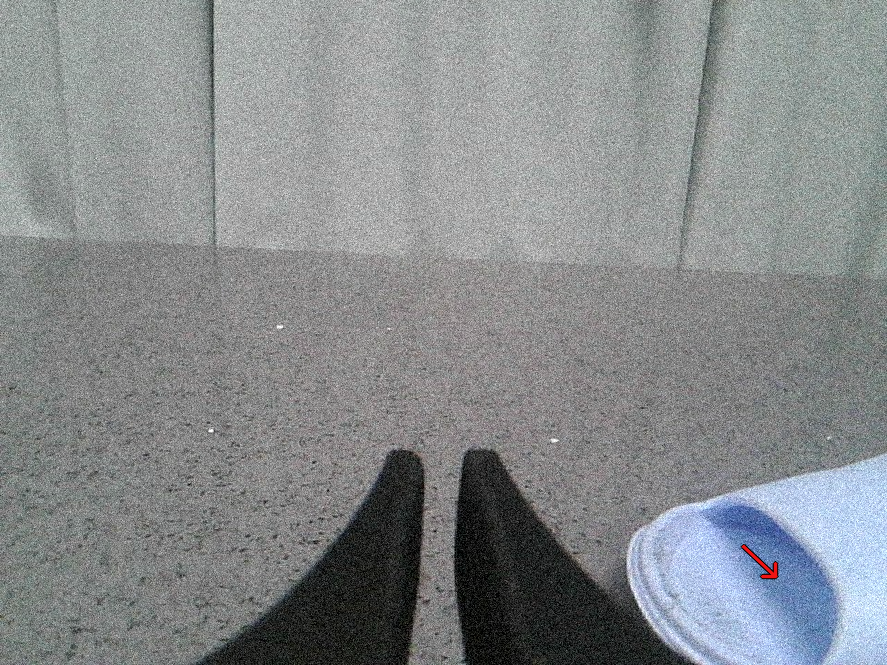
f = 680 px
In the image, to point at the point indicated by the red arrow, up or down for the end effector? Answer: Down.
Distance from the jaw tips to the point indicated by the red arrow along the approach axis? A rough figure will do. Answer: 85 millimetres.
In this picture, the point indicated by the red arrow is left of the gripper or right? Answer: Right.
